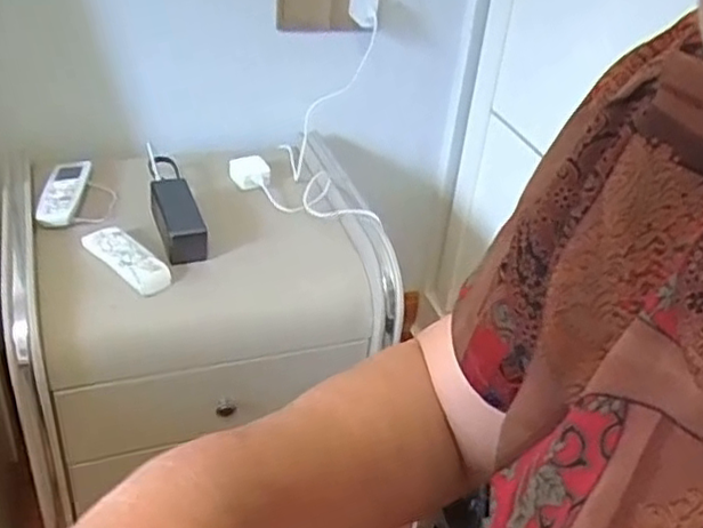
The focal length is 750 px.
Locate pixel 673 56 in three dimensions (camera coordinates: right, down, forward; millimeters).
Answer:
(115, -74, 264)

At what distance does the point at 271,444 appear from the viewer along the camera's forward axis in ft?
1.02

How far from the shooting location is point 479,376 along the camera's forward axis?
0.35 meters

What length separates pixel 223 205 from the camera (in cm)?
109.9

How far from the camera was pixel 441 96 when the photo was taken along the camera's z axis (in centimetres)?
130.2

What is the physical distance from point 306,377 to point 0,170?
0.53 m

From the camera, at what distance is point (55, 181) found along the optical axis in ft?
3.46

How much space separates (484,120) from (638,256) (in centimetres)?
101.2

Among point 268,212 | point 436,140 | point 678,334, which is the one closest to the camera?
point 678,334

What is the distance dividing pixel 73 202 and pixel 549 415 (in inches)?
34.07

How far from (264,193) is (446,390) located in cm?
79.4

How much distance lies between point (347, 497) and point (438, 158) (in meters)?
1.09

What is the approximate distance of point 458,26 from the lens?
49.76 inches

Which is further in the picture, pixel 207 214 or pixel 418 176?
pixel 418 176

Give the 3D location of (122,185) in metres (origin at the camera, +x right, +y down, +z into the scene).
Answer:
(-0.330, -0.113, 1.091)

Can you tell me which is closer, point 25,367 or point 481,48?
point 25,367

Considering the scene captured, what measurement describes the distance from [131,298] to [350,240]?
29.6 centimetres

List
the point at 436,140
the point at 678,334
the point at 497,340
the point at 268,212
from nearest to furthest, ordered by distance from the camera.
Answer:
the point at 678,334, the point at 497,340, the point at 268,212, the point at 436,140

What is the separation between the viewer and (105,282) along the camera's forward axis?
93.5cm

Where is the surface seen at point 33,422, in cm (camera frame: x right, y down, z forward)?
(-37.6, 18.7, 89.8)

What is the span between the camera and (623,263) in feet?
0.88

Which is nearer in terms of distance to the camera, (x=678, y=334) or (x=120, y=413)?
(x=678, y=334)

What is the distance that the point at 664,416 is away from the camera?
0.24 meters
